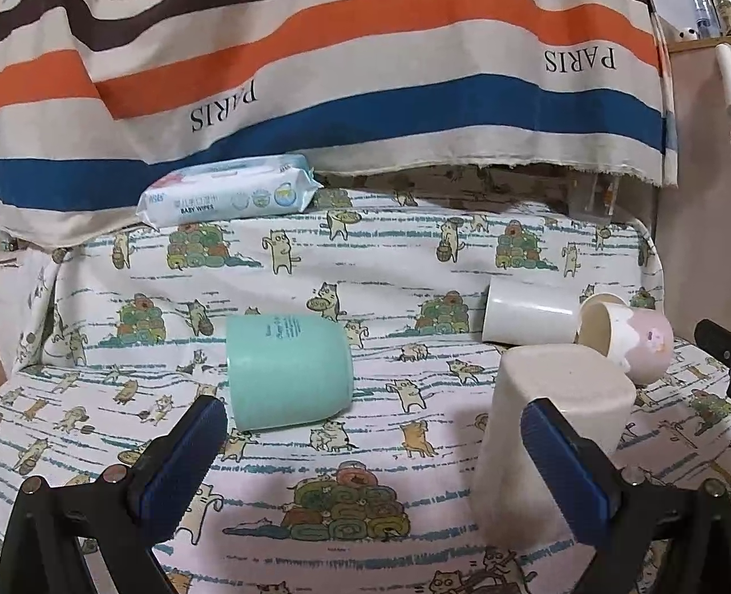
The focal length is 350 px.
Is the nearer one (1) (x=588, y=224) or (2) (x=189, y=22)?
(2) (x=189, y=22)

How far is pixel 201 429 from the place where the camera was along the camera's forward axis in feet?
0.298

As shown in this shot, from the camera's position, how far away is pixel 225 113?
0.410m

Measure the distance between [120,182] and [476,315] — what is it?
505 mm

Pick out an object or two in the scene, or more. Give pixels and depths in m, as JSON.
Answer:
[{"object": "white cup", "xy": [529, 313], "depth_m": 0.364}, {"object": "pink cup", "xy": [629, 338], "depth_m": 0.265}, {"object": "beige cup", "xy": [511, 458], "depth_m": 0.144}, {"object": "striped hanging cloth", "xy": [316, 41], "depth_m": 0.355}, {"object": "mint green cup", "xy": [288, 369], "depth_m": 0.231}, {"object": "cat-print cloth", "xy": [373, 560], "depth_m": 0.151}]

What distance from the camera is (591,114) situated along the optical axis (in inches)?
14.12

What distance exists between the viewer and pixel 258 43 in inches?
14.50

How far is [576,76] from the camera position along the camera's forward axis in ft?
1.180

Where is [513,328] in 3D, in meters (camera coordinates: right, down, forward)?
(0.169, 0.036, 0.374)

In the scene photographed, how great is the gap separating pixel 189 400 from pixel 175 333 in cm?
13.2

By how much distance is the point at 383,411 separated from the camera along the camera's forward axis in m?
0.291

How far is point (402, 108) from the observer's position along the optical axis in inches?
15.39

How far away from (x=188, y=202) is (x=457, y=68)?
35.0 centimetres

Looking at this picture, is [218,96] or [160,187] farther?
[218,96]

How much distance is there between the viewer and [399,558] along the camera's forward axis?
0.500 feet

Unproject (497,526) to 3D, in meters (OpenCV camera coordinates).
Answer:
(0.072, 0.126, 0.153)

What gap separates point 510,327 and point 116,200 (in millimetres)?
512
